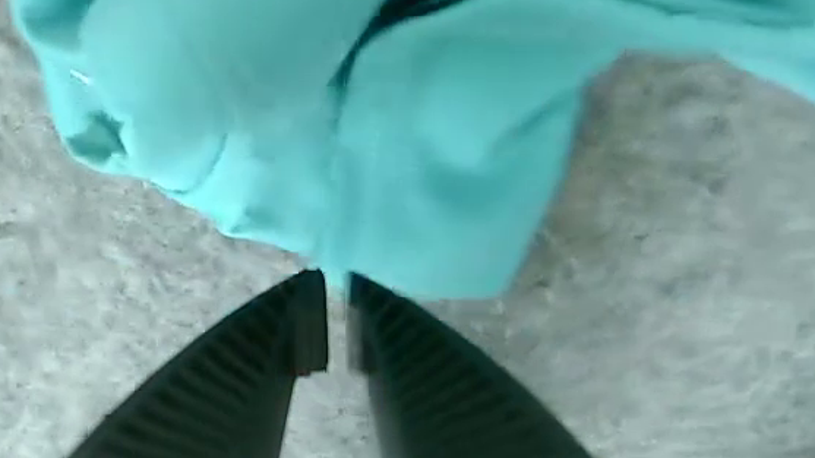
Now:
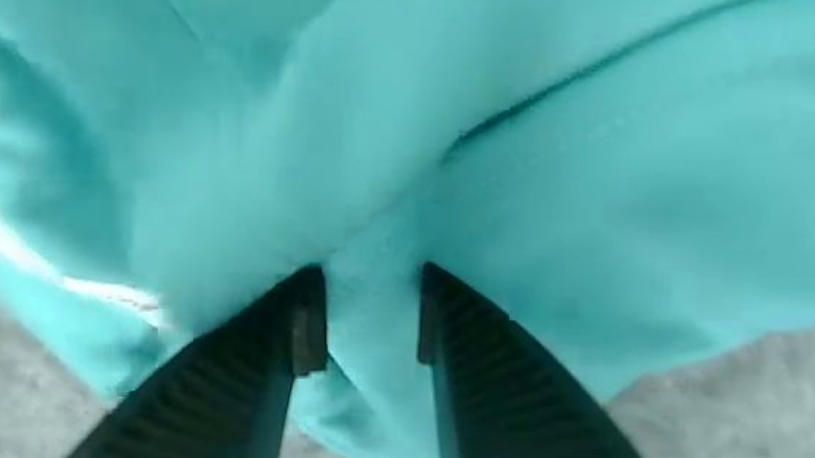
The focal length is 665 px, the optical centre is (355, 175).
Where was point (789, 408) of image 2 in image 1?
[723, 315]
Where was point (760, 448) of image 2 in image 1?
[688, 346]
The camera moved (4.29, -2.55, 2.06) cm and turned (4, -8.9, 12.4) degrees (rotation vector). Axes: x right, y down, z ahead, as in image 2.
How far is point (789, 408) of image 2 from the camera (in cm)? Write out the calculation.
Same point in image 1: (723, 315)
Lens distortion: small
With the camera's turn undone = (723, 315) rotated by (-4, 8.9, -12.4) degrees = (909, 277)
Disparity in y = 277 - 408 = -131 px
Pixels from centre = 277 - 175 = 102 px
Depth = (focal length · move down - pixels from centre · move ahead) / disparity = (665 · (-2.55) - 102 · 2.06) / (-131) = (-1695.75 - 210.12) / (-131) = -1905.87 / (-131) = 14.5 cm
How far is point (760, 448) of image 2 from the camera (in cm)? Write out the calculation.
Same point in image 1: (688, 346)
Lens distortion: small
With the camera's turn undone = (688, 346) rotated by (-4, 8.9, -12.4) degrees = (876, 319)
Disparity in y = 319 - 448 = -129 px
Pixels from centre = 319 - 175 = 144 px
Depth = (focal length · move down - pixels from centre · move ahead) / disparity = (665 · (-2.55) - 144 · 2.06) / (-129) = (-1695.75 - 296.64) / (-129) = -1992.39 / (-129) = 15.4 cm
